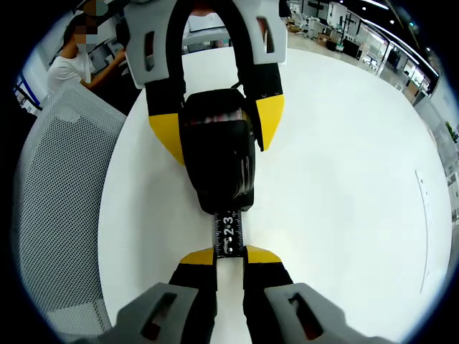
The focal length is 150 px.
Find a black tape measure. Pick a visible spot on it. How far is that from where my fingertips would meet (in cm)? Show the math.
Where the fingertips would meet: at (236, 246), depth ≈ 12.5 cm
Black tape measure: at (228, 244), depth ≈ 11.6 cm
Ahead = object depth - fingertip depth = 11.6 - 12.5 = -0.9 cm
Right of the fingertips ≈ -0.7 cm
Down from the fingertips ≈ -0.7 cm
Total distance = √(ahead² + right² + down²) = √((-0.9)² + (-0.7)² + (-0.7)²) = 1.3 cm
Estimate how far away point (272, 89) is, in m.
0.083
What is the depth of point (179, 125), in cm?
8.2
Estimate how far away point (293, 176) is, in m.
0.147
